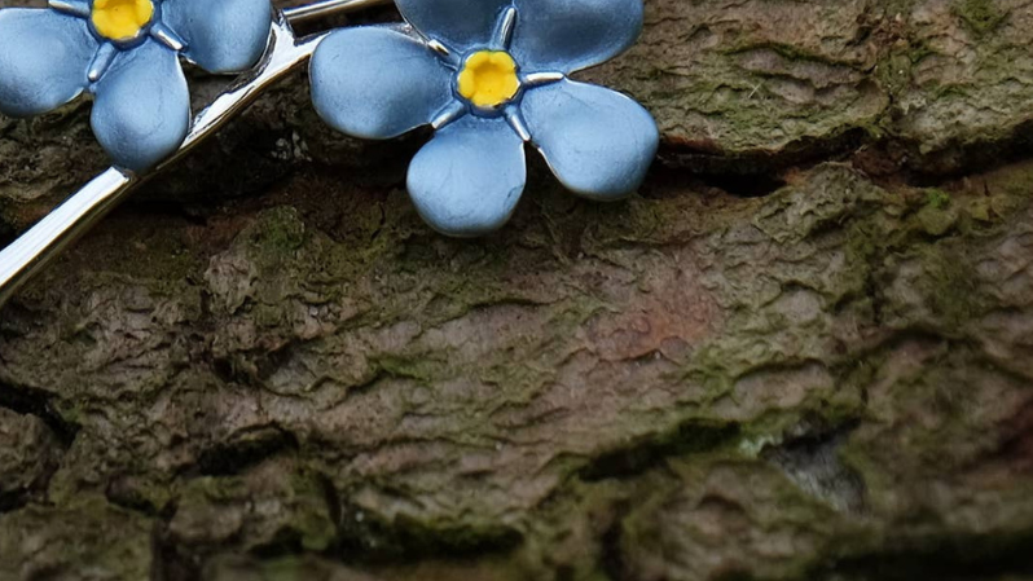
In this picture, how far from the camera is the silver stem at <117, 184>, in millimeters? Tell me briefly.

In this image, the depth of the silver stem at <117, 184> is roughly 129 mm.

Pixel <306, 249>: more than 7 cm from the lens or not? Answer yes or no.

yes

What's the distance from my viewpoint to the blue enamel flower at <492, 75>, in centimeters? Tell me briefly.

The blue enamel flower at <492, 75> appears at a camera distance of 13.3 cm.

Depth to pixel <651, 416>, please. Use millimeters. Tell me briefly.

The distance between the lens and pixel <651, 416> is 124 mm.

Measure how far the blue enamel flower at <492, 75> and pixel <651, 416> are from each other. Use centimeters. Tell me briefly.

Straight-line distance, the blue enamel flower at <492, 75> to pixel <651, 416>: 2.2 cm.

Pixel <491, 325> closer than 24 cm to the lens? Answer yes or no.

yes

